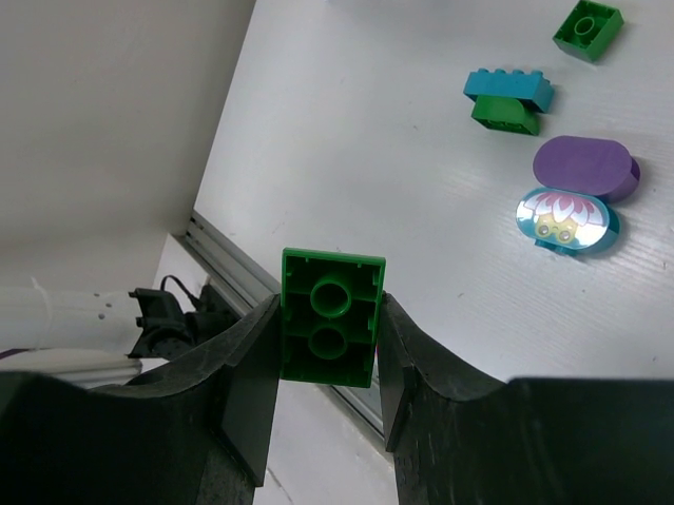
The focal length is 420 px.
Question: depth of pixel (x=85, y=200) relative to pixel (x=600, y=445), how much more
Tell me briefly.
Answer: Looks like 0.678 m.

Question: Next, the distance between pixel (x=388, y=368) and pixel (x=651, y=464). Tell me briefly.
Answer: 0.073 m or so.

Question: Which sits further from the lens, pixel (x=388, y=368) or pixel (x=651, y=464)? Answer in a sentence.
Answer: Pixel (x=388, y=368), it's more distant.

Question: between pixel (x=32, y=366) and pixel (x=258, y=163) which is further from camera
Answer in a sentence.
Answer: Pixel (x=32, y=366) lies farther out.

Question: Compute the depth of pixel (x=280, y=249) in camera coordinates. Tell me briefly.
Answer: Estimated at 0.570 m.

